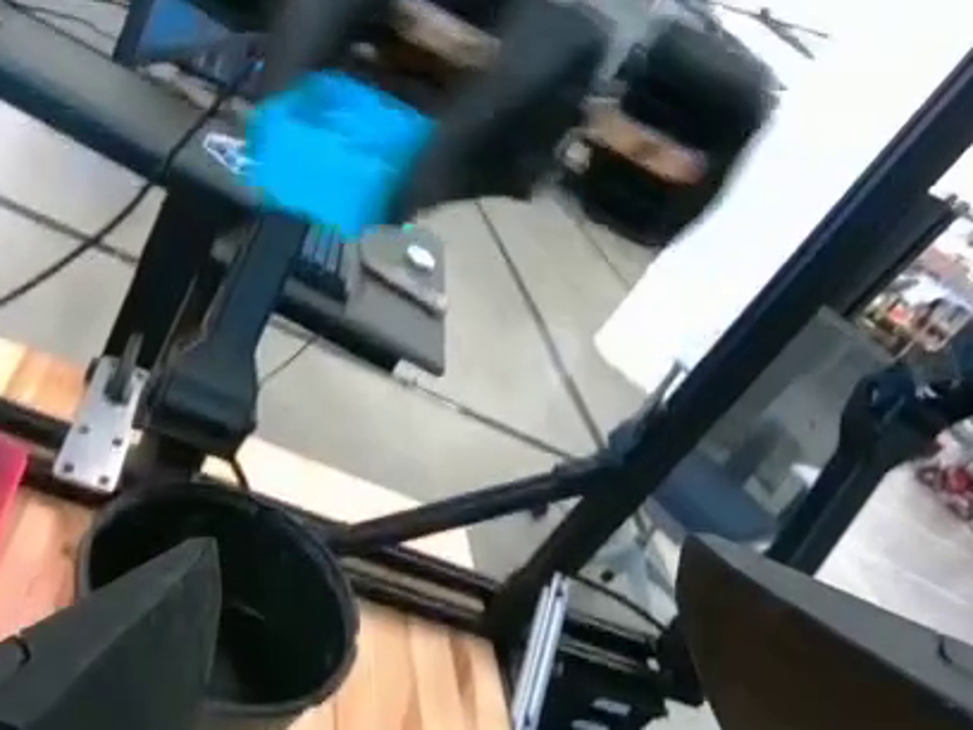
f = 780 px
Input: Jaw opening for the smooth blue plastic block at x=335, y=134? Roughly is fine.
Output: 4 centimeters, roughly.
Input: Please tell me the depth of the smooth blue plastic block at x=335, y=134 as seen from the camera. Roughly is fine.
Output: Somewhere near 17 centimeters.
